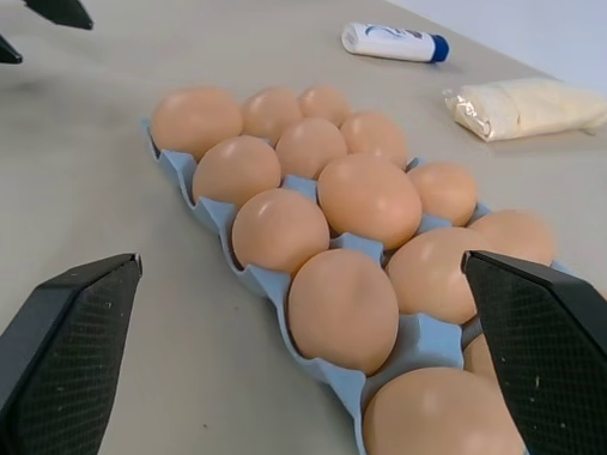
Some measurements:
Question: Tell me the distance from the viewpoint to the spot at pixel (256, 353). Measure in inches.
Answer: 7.7 in.

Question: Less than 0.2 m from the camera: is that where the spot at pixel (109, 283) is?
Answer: Yes.

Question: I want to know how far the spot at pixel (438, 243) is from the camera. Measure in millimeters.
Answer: 206 mm.

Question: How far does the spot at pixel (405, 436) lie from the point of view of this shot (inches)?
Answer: 6.0 in.

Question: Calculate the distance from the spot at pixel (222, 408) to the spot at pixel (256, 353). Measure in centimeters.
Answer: 2.9 cm.

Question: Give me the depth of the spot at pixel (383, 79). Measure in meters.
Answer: 0.503 m.

